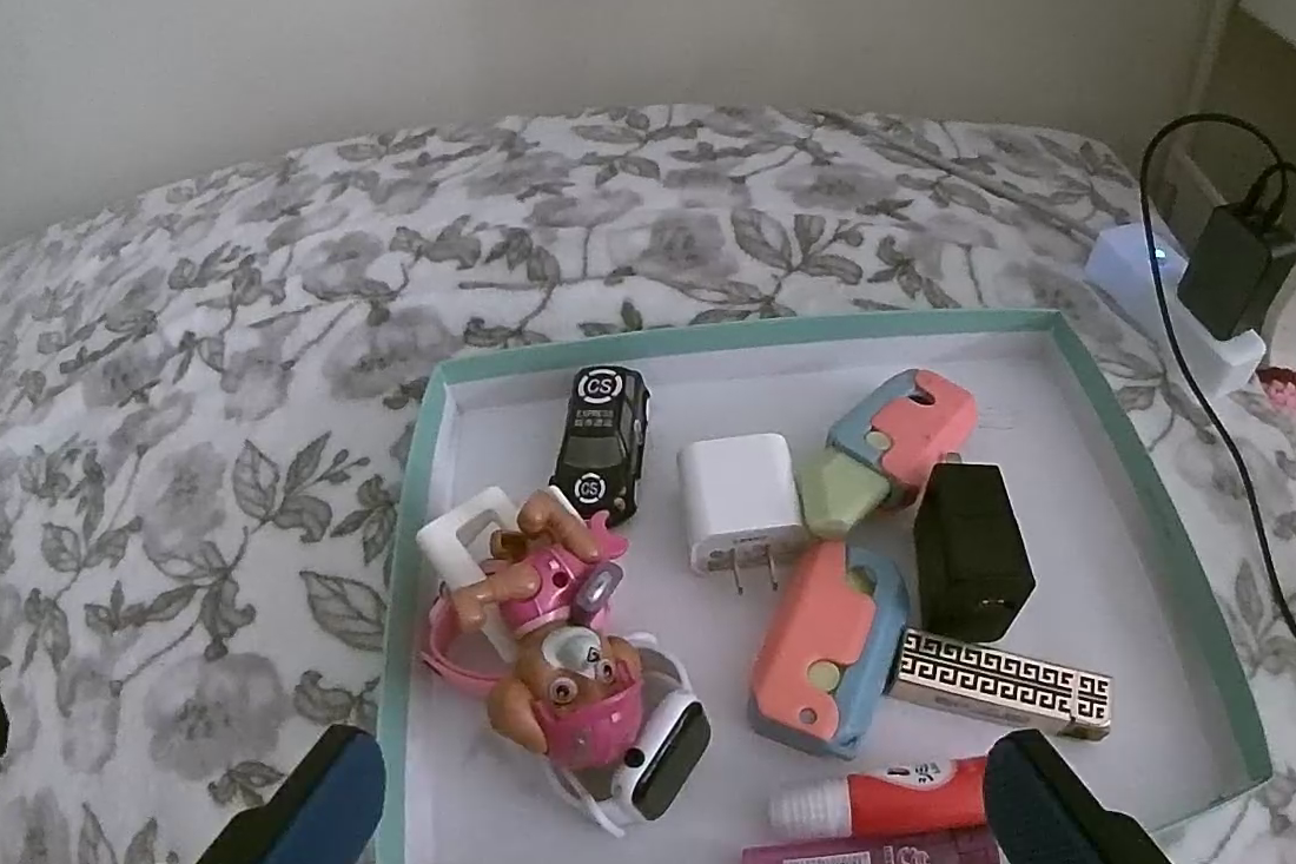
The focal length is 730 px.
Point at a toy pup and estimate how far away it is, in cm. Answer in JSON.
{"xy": [569, 697], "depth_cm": 19.1}
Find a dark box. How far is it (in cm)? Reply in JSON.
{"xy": [969, 547], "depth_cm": 21.9}
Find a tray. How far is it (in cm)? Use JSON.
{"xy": [484, 856], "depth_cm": 21.2}
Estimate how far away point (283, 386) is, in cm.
34.6
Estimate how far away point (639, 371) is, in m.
0.300
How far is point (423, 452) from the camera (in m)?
0.279
